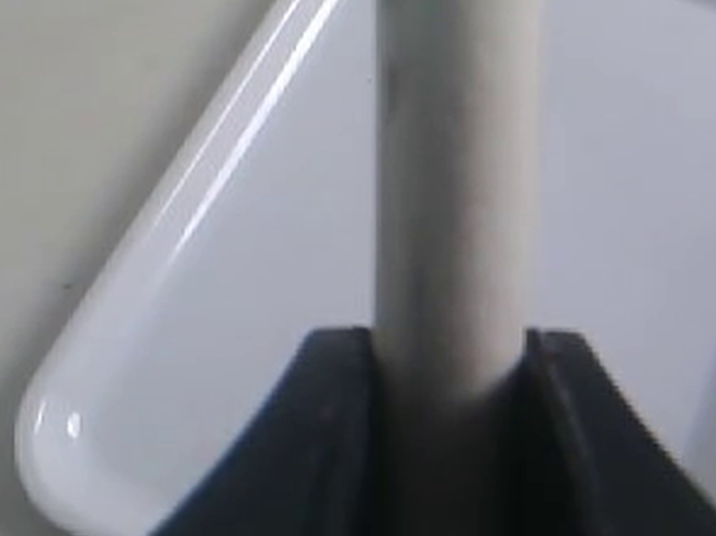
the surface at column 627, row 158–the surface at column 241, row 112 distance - 12.9 centimeters
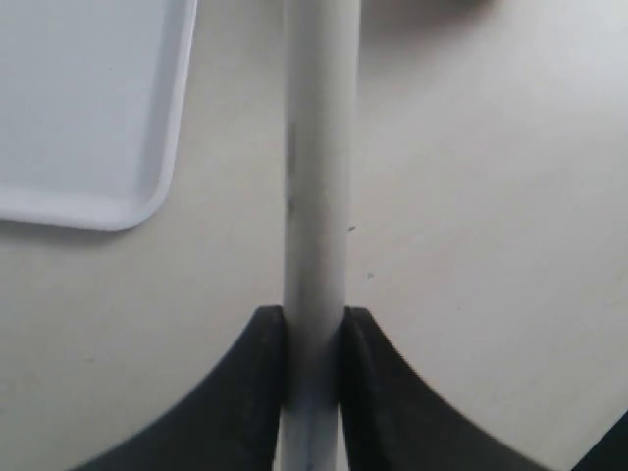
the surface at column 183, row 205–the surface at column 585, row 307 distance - 27.1 centimeters
